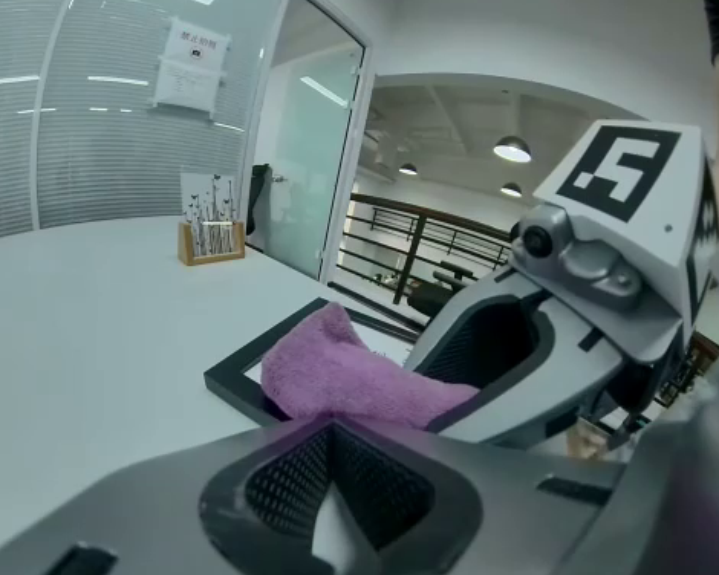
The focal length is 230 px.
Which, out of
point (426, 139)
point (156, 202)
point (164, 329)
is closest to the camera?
point (164, 329)

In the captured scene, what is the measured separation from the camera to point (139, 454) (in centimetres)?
6.4

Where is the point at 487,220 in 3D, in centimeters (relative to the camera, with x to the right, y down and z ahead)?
(202.9, -105.3, 343.5)

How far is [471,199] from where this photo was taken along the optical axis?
11.526 feet

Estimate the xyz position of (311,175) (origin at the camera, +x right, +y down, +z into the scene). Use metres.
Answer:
(-0.457, -1.127, 2.143)

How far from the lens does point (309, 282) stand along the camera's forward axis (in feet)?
1.08

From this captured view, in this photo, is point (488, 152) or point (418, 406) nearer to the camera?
point (418, 406)

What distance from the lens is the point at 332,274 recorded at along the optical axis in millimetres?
2384

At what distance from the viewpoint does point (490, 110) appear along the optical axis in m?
2.75

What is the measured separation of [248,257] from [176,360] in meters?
0.28

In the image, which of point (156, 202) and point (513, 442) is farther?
point (156, 202)

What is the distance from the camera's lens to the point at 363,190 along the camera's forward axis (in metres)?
4.29

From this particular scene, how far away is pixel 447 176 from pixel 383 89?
1754 millimetres

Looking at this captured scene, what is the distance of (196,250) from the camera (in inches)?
11.51

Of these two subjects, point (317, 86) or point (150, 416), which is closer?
point (150, 416)

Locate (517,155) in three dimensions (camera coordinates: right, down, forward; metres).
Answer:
(2.177, -1.785, 2.653)

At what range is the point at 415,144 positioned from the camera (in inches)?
145.70

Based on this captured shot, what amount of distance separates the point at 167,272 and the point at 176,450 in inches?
10.19

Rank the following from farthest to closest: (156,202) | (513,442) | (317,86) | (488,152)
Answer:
(488,152)
(317,86)
(156,202)
(513,442)

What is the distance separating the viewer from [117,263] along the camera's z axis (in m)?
0.23

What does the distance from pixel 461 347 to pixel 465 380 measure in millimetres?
26

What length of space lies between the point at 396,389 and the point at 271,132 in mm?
2982

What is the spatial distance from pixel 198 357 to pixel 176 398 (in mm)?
40
